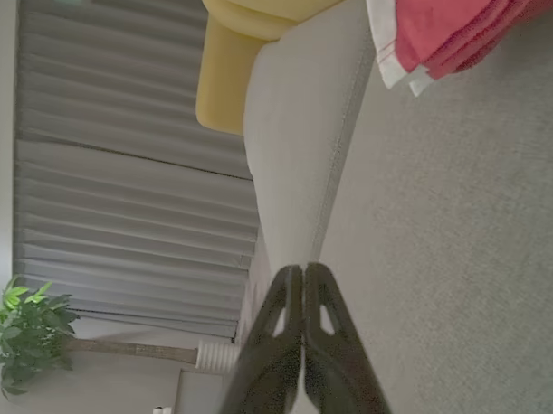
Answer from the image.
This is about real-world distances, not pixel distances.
spatial distance the spot at 115,3 to the spot at 236,175: 1.62 meters
depth to the spot at 115,3: 3.58 meters
the spot at 236,175 z distance from camera: 4.05 meters
3D distance between the spot at 552,249 and the spot at 344,102: 0.51 meters
